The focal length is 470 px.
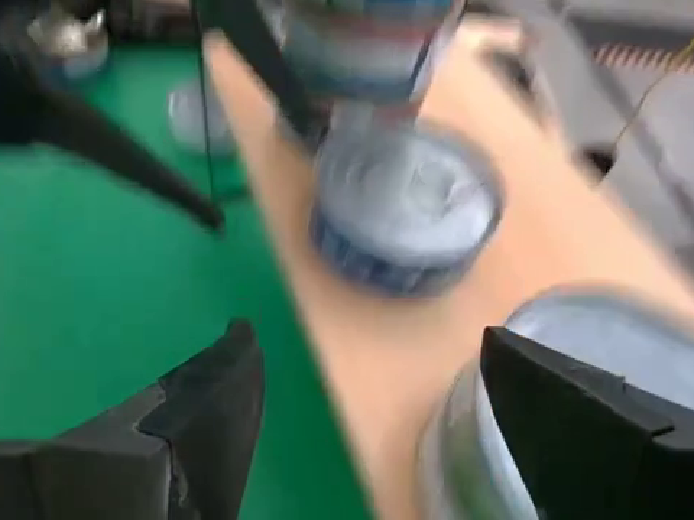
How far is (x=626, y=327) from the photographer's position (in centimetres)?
14.2

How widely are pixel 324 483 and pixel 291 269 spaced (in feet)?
0.539

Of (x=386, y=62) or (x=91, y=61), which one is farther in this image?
(x=91, y=61)

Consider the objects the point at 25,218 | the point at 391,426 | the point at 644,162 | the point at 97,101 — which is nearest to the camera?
the point at 391,426

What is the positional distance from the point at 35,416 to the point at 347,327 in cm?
23.3

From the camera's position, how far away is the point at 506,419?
9.4 centimetres

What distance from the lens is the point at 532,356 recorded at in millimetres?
86

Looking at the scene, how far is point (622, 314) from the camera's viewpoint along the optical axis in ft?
0.474

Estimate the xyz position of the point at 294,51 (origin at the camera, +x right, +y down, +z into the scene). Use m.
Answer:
(-0.025, -0.098, 0.218)

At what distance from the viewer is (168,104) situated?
0.496 metres

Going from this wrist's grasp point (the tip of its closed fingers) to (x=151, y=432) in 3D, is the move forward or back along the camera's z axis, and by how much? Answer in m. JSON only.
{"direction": "back", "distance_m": 0.051}

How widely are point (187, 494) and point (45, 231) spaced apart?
390 millimetres

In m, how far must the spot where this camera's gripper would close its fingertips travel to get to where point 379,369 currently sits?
0.089

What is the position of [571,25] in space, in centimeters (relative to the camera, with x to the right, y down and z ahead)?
(115.8, -121.3, 243.0)

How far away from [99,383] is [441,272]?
0.828ft

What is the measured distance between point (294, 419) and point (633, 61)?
2.666m

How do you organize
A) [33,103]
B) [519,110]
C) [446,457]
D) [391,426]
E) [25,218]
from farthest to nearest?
[25,218]
[519,110]
[391,426]
[446,457]
[33,103]

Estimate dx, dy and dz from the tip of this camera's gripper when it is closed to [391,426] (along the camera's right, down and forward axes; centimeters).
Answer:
(1.0, 4.6, 7.1)

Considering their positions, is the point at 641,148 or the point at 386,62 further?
the point at 641,148

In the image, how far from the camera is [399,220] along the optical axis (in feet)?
0.642

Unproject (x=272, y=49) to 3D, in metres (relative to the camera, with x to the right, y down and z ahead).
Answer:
(-0.023, -0.065, 0.143)

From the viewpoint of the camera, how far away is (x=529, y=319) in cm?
13.9

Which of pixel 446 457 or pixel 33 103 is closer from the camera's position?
pixel 33 103

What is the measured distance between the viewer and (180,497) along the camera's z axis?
0.062 m

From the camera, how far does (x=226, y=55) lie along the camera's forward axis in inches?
12.34

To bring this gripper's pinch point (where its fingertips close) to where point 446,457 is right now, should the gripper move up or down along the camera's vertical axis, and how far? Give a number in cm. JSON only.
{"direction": "down", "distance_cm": 4.6}

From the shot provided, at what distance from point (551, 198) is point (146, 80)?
45.0cm
